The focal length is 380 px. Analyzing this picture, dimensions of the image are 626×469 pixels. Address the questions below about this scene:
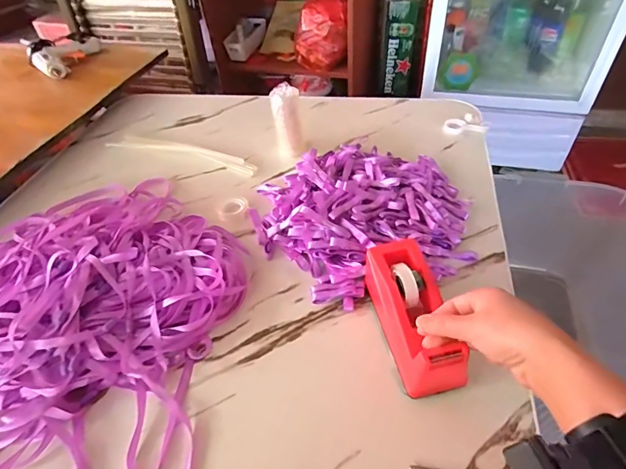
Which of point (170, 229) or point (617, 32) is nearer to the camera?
point (170, 229)

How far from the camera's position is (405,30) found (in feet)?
5.374

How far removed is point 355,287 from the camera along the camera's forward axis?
0.458 m

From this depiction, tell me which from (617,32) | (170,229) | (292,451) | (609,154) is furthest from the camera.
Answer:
(609,154)

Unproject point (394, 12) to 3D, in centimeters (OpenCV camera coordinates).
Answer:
(33.9, -92.5, 158.1)

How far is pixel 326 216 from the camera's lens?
495 mm

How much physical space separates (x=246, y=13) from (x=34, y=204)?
1.472 metres

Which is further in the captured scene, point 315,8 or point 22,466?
point 315,8

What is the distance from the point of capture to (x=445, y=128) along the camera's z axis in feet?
2.280

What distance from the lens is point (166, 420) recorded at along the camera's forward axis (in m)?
0.376

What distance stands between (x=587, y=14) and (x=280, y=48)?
4.038 feet

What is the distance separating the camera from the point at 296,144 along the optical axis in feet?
2.186

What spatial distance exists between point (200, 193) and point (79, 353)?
30.6 centimetres

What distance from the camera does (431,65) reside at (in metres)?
1.490

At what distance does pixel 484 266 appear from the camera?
1.573 ft

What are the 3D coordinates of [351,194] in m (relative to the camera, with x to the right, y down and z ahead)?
(0.053, -0.055, 0.527)

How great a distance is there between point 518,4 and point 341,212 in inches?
65.21

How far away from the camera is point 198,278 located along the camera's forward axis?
0.458 m

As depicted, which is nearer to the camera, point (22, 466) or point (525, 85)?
point (22, 466)

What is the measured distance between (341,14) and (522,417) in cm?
148.2

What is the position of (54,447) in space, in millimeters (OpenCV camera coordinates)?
(-251, 207, 370)

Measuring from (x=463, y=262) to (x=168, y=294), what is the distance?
0.362m

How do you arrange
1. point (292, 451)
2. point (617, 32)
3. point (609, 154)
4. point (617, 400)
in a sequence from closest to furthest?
1. point (617, 400)
2. point (292, 451)
3. point (617, 32)
4. point (609, 154)
